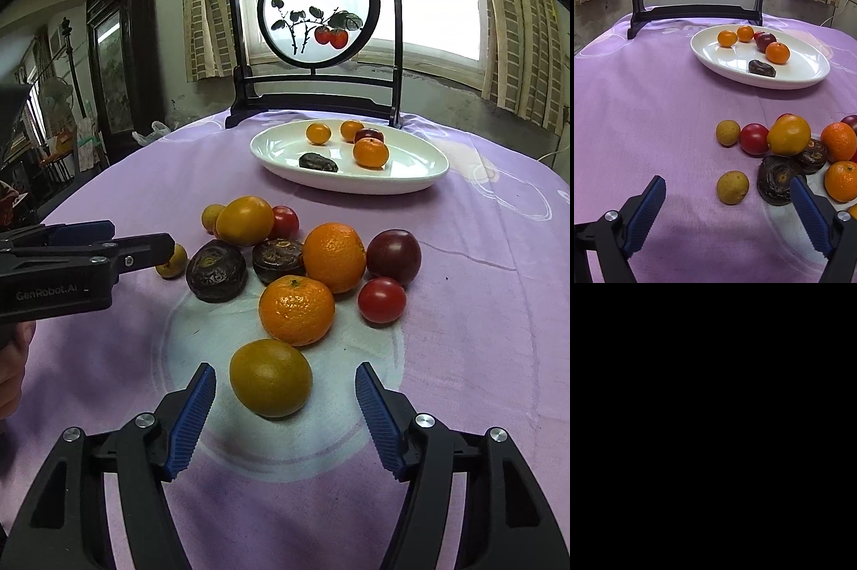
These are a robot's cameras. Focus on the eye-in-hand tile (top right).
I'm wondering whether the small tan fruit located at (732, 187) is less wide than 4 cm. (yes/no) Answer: Yes.
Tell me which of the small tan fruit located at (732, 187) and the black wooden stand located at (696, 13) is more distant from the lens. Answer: The black wooden stand.
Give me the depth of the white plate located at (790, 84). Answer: ~22.7 cm.
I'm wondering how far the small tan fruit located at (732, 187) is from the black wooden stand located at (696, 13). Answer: ~48.0 cm.
